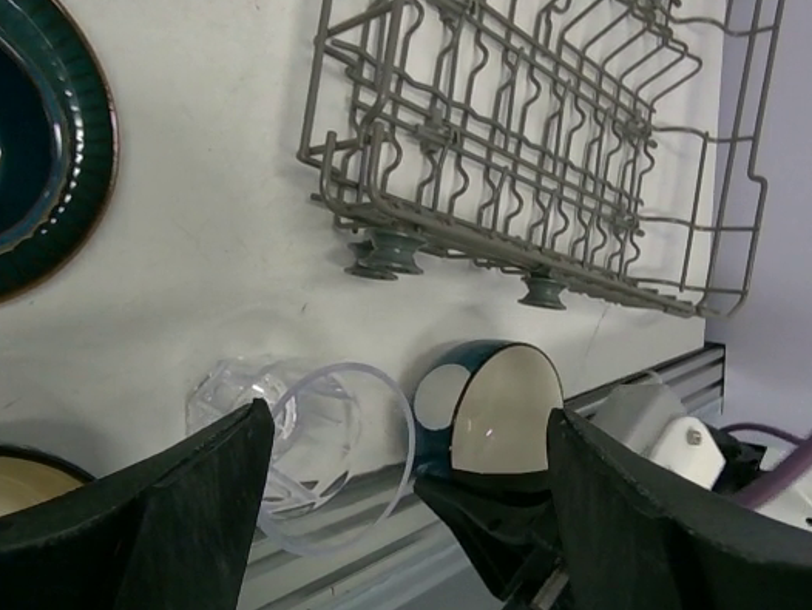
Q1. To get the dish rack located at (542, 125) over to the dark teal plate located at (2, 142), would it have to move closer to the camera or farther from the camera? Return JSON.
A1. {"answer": "closer"}

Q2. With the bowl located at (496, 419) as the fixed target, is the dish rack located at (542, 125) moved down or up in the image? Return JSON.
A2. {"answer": "down"}

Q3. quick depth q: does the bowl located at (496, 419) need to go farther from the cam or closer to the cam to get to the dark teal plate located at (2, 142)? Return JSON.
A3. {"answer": "closer"}

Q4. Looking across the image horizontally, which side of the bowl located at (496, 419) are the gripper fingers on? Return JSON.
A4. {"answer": "left"}

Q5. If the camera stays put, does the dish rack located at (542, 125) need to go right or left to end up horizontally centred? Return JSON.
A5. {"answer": "left"}

